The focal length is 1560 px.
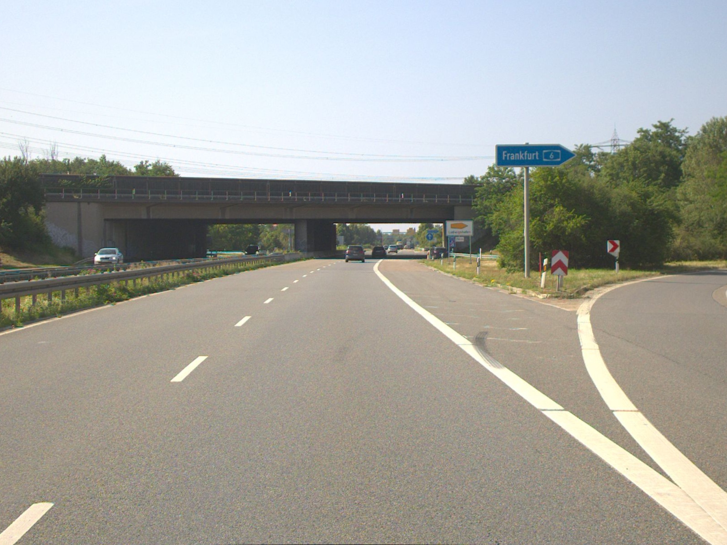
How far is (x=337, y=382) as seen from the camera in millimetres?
16994

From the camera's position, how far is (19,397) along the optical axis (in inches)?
597

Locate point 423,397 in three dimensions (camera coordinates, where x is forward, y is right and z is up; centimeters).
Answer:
(1558, 60, -124)

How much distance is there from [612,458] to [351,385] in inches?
230

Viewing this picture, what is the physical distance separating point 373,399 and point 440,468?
15.2 feet

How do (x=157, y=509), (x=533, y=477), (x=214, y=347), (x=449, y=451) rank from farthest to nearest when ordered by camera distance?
1. (x=214, y=347)
2. (x=449, y=451)
3. (x=533, y=477)
4. (x=157, y=509)

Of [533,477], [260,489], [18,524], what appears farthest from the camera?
[533,477]

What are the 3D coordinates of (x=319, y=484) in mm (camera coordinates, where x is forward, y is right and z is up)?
(9924, -281, -1345)

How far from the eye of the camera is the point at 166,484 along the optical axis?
9.80 m

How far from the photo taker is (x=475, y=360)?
2048 cm

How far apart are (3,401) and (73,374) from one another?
301cm

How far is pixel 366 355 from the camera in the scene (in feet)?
68.9

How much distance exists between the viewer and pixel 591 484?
998cm

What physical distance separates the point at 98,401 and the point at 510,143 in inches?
2076

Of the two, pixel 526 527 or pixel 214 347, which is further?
pixel 214 347

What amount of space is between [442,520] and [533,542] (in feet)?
2.27

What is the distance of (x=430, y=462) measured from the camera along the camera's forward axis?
10877 mm

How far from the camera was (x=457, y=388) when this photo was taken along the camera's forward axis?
16.5 metres

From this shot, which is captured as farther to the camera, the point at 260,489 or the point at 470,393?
the point at 470,393

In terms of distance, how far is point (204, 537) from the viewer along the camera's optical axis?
26.3 feet

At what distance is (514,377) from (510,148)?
4905cm

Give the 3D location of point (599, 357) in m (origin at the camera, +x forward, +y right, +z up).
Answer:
(21.18, 3.20, -1.14)

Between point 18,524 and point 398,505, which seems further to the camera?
point 398,505
